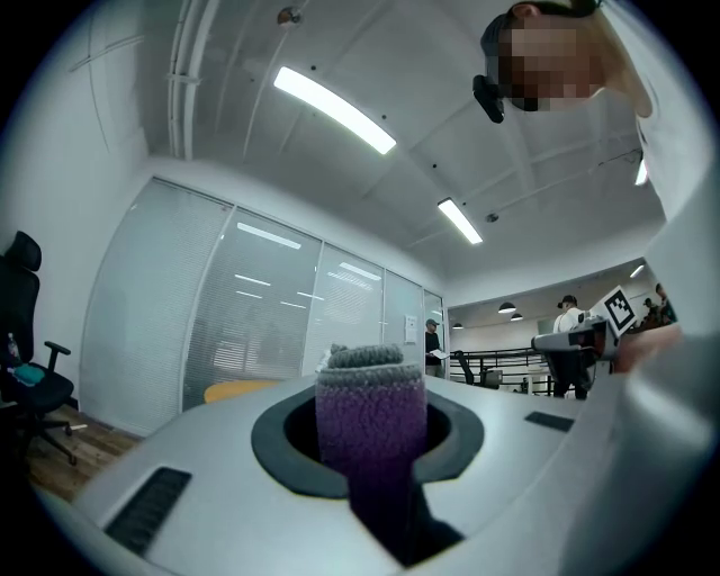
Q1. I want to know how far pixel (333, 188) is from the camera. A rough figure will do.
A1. 95 in

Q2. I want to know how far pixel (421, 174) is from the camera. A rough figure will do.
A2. 85 in

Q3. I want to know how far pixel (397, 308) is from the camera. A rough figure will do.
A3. 105 in

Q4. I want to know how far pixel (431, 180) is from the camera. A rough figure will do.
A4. 88 in

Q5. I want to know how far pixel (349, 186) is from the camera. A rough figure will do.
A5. 104 in

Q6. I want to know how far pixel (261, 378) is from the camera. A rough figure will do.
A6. 52 in

